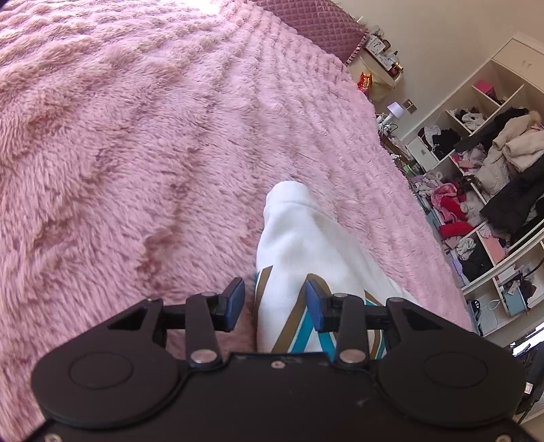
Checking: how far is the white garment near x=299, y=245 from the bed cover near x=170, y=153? I'd say 131 mm.
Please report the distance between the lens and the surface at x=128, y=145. The surface at x=128, y=145 sits about 177 mm away.
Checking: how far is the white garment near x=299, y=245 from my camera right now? The camera is 186 mm from the white garment near x=299, y=245.
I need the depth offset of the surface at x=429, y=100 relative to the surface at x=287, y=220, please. 1877 mm more distance.
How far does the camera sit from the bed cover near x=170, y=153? Close to 198 mm.
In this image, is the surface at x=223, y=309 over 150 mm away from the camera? no
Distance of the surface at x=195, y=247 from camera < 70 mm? no
